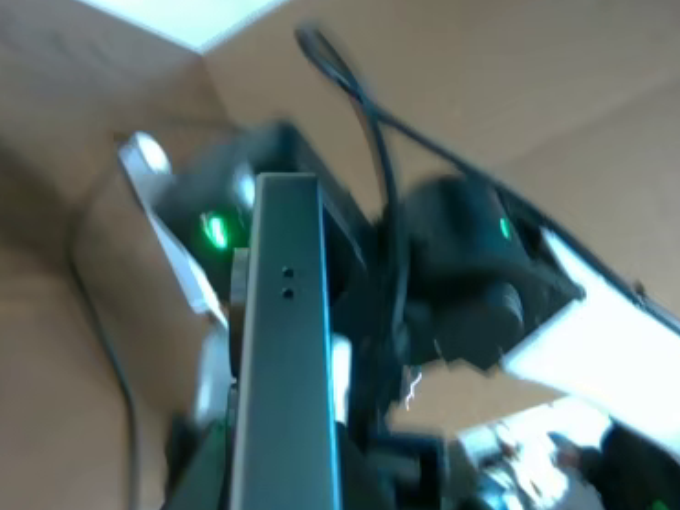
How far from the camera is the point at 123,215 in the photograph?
611 millimetres

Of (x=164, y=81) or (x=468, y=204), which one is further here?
(x=164, y=81)

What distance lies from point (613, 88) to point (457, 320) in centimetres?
81.7

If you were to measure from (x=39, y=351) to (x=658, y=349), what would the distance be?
1.305 ft

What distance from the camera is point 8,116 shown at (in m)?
0.498

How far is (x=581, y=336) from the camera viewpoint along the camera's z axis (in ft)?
0.890

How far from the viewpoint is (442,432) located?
3.526 ft

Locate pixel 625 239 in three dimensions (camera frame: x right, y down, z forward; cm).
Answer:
(43.8, -2.5, 95.0)

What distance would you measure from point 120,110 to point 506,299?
59.3 cm

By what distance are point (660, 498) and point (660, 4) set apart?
30.51 inches

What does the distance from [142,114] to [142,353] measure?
349 mm

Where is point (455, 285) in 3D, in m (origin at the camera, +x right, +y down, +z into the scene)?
(0.046, 0.012, 0.248)

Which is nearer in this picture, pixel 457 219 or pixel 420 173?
pixel 457 219

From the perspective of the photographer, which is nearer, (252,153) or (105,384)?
(252,153)

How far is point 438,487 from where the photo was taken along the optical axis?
0.221 m

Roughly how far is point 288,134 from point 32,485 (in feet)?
0.970

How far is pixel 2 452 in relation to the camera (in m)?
0.365

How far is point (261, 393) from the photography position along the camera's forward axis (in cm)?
7.5

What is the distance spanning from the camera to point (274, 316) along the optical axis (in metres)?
0.085

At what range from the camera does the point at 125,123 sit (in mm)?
698

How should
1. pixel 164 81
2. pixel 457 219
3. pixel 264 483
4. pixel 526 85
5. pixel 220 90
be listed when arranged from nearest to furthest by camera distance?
pixel 264 483 < pixel 457 219 < pixel 164 81 < pixel 526 85 < pixel 220 90

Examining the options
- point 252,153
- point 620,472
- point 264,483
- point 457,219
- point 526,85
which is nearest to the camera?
point 264,483

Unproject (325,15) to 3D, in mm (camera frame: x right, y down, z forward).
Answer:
(-27, -404, 997)
